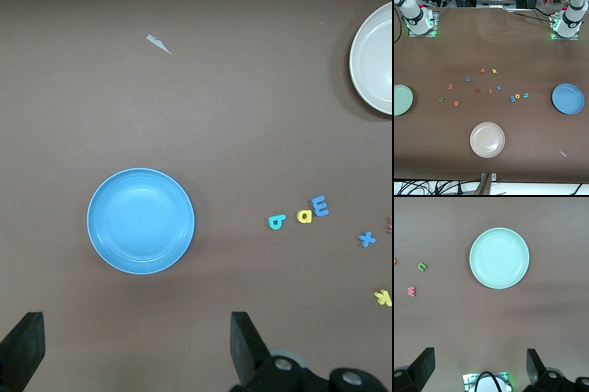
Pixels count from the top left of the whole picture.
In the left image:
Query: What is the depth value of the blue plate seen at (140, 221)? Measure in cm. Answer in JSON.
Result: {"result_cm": 59.8}
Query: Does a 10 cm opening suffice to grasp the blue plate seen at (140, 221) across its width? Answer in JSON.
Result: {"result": false}
